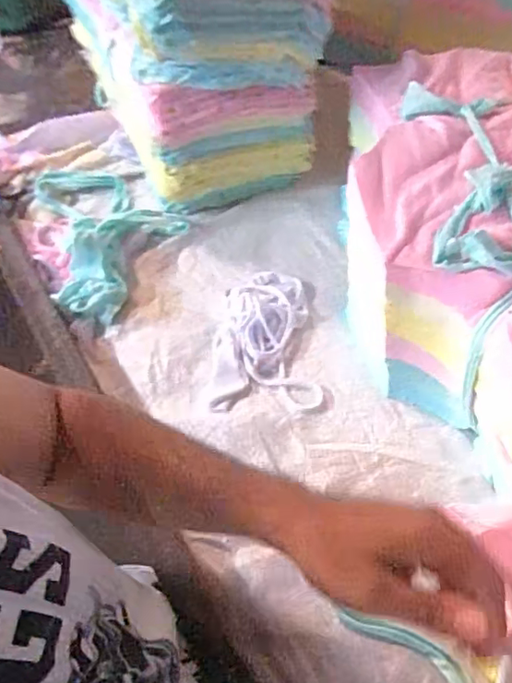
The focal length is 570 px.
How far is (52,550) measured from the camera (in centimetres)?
30.1

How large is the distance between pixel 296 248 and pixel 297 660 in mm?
494

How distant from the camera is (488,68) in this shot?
2.213 feet

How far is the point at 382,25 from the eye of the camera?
946mm

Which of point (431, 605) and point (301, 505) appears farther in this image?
point (301, 505)

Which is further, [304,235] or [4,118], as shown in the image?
[4,118]

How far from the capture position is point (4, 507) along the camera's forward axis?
11.00 inches

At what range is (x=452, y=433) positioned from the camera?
57.8 centimetres

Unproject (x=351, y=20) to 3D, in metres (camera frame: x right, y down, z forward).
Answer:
(0.152, -0.492, 0.947)

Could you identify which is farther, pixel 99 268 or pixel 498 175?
pixel 99 268

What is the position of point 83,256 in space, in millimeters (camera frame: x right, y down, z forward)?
(-214, -102, 753)

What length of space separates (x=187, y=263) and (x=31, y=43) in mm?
652

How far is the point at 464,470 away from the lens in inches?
21.94

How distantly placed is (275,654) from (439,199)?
17.98 inches

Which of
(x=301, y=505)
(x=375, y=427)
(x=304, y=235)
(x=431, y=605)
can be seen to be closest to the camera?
(x=431, y=605)

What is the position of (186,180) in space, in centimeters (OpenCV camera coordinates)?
(-8.5, -20.0, 76.7)

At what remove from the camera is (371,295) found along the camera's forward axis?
706mm

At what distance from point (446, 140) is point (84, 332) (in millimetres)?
457

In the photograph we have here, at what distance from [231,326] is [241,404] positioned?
10.1 cm

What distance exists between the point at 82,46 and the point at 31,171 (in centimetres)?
27.6

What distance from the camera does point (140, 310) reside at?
0.735 m

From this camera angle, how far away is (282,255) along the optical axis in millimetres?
760

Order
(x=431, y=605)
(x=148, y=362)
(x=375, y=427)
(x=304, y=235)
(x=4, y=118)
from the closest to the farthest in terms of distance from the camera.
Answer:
1. (x=431, y=605)
2. (x=375, y=427)
3. (x=148, y=362)
4. (x=304, y=235)
5. (x=4, y=118)
